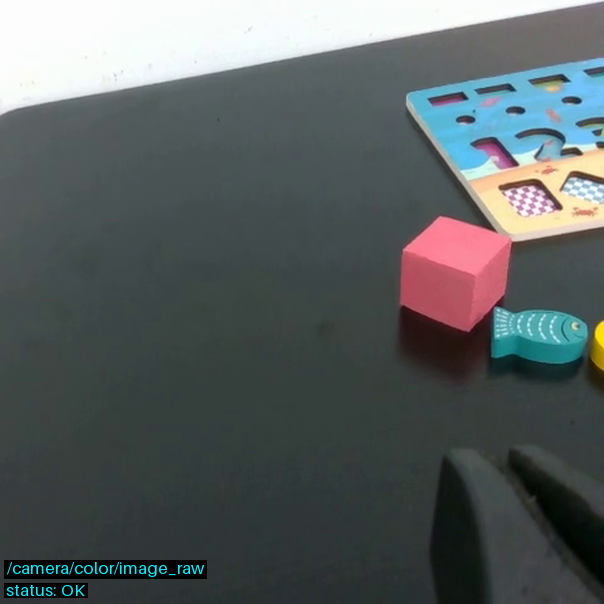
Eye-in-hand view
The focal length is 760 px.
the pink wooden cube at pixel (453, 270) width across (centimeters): 4.7
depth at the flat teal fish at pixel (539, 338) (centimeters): 30.0
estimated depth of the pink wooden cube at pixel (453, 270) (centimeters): 31.2
